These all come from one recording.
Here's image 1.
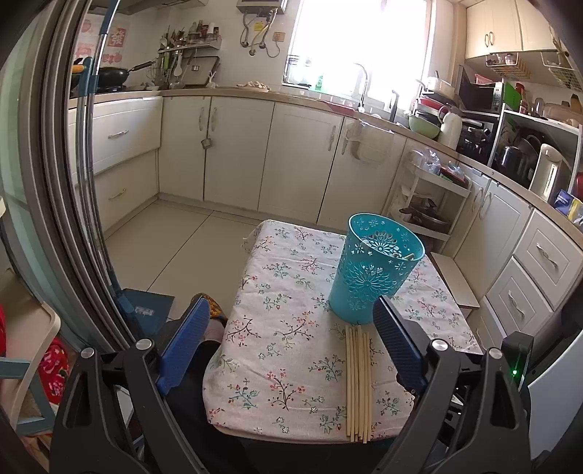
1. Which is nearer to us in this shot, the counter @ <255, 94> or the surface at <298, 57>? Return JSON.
{"result": "counter @ <255, 94>"}
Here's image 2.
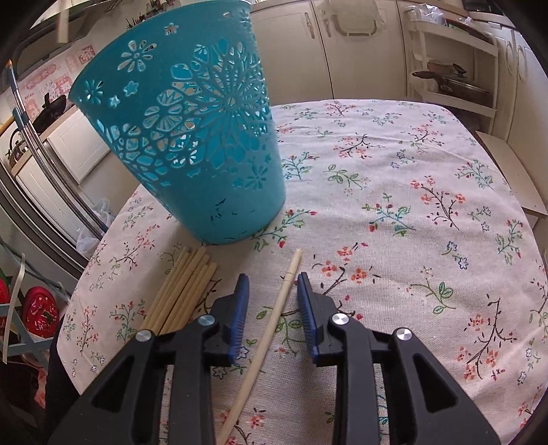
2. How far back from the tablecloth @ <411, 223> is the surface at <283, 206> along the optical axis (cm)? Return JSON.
{"result_cm": 4.7}
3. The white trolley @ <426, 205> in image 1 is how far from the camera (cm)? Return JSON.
{"result_cm": 108.8}
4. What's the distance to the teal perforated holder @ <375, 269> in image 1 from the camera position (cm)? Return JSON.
{"result_cm": 28.8}
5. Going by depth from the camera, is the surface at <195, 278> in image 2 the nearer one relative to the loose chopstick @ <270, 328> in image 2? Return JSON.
{"result": false}
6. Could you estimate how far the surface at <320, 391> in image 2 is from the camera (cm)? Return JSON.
{"result_cm": 8.3}
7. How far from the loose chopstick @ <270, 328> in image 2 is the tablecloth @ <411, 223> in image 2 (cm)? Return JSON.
{"result_cm": 12.1}
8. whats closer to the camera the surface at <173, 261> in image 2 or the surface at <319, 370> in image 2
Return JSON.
{"result": "surface at <319, 370> in image 2"}
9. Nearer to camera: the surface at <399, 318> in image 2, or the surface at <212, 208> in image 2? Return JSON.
{"result": "surface at <399, 318> in image 2"}
